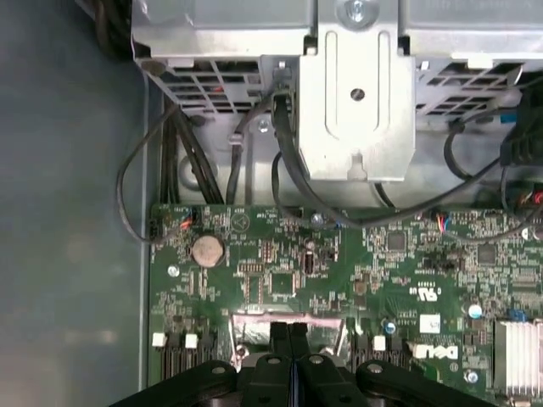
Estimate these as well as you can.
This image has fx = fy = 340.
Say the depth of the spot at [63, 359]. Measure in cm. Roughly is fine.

14

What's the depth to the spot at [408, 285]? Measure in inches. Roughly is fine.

9

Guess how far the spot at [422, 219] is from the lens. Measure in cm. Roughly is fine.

22

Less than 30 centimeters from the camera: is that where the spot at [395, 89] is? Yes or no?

Yes.

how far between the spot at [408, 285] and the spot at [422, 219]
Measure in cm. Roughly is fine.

4

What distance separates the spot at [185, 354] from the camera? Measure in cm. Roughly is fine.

22

